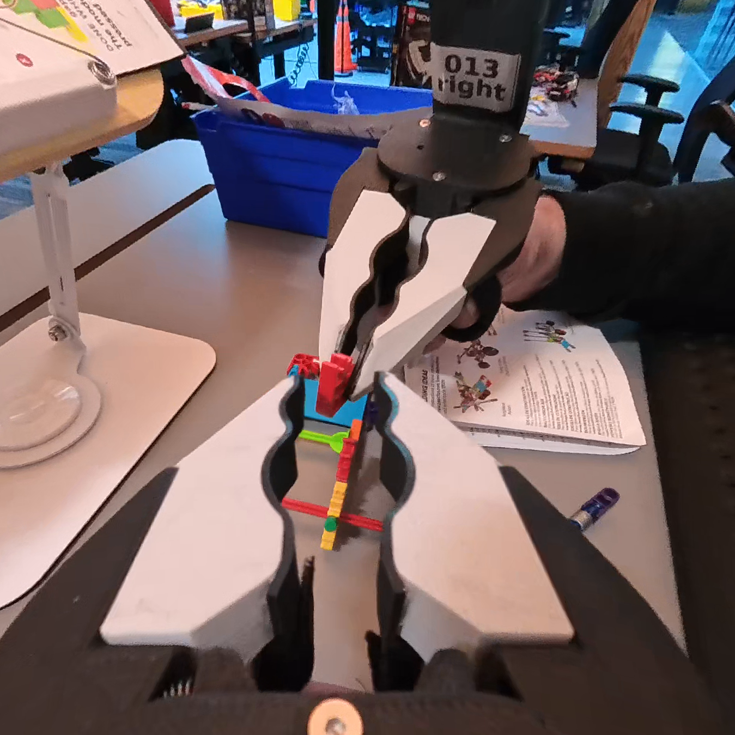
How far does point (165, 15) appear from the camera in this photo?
2.252 meters

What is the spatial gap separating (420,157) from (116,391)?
0.246m

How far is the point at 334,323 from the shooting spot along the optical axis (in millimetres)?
178

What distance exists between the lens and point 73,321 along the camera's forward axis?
316mm

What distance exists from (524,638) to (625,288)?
0.321 metres

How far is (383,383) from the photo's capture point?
4.96 inches

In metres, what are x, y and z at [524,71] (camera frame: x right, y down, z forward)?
(0.066, -0.123, 0.212)

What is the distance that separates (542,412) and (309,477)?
155 millimetres

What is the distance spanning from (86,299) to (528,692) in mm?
450

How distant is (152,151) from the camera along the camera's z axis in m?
0.707

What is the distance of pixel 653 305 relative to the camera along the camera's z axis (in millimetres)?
337

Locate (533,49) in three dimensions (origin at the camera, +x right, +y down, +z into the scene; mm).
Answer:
(66, -126, 203)

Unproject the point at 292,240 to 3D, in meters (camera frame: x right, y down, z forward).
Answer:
(-0.085, -0.134, 0.501)

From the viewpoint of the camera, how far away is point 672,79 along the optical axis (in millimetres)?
4321

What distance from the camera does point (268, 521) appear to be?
0.077m

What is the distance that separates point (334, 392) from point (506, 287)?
0.586 feet

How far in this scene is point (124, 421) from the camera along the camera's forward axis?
0.281 m
